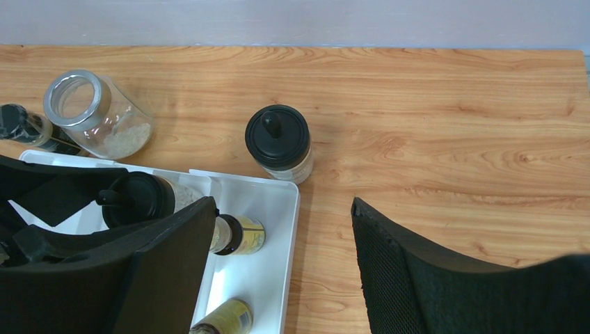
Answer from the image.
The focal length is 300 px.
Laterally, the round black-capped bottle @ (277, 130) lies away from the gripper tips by 8 millimetres left.
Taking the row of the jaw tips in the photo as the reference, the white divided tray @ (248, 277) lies below it.
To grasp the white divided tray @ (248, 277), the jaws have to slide left.
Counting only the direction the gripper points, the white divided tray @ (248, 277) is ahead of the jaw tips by 47 millimetres.
